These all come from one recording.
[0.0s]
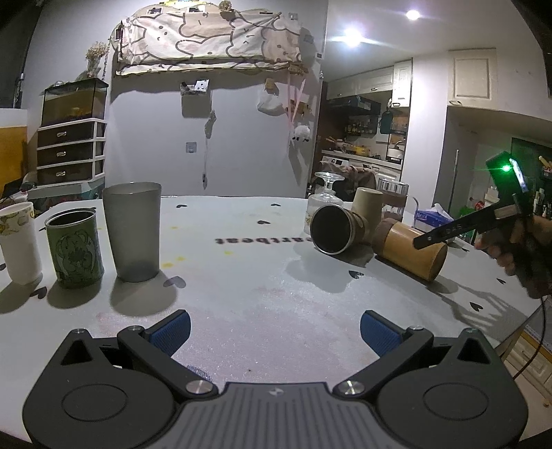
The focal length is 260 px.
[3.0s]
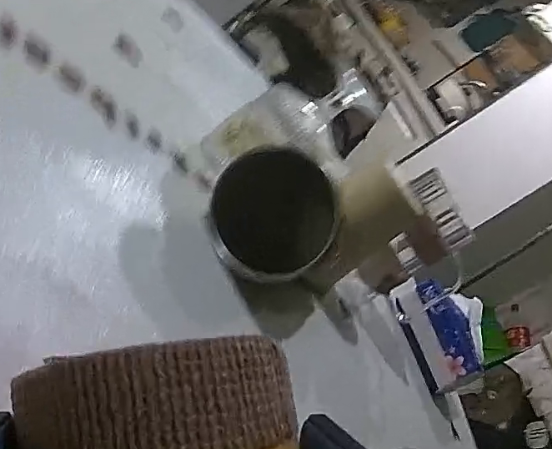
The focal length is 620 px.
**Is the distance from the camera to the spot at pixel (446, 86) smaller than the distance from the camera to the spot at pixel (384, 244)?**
No

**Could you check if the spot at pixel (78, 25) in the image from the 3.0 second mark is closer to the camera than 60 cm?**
Yes

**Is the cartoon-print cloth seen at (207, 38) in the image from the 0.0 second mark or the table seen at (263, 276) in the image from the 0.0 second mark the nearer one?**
The table

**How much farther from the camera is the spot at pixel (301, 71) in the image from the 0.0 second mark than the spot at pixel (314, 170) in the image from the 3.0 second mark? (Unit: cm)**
74.7 cm

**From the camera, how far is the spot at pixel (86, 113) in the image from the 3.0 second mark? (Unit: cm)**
34.0 cm

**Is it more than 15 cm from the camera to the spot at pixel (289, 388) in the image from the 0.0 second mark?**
No

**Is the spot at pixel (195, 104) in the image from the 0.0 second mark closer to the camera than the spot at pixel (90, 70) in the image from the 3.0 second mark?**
No

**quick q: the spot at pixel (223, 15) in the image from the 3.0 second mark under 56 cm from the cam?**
No

